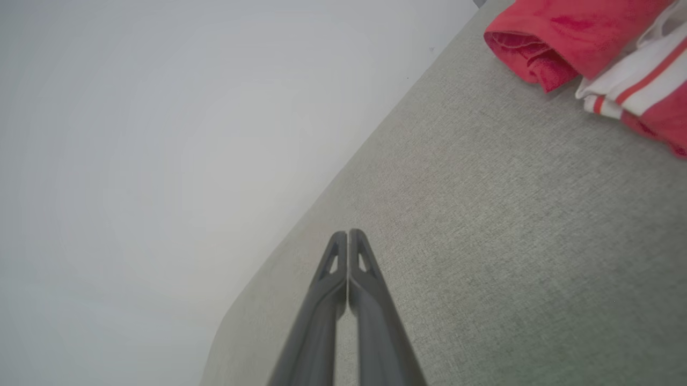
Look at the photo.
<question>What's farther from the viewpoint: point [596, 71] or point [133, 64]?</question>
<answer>point [133, 64]</answer>
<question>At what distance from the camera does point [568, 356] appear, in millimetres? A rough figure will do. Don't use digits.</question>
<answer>one hundred fourteen millimetres</answer>
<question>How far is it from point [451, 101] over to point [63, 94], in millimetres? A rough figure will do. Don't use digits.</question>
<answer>five hundred eighty-seven millimetres</answer>
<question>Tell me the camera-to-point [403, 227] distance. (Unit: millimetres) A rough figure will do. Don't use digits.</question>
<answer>two hundred thirty millimetres</answer>
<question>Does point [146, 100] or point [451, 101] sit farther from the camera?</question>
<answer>point [146, 100]</answer>
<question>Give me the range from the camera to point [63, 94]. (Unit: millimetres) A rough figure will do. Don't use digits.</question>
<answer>four hundred seven millimetres</answer>
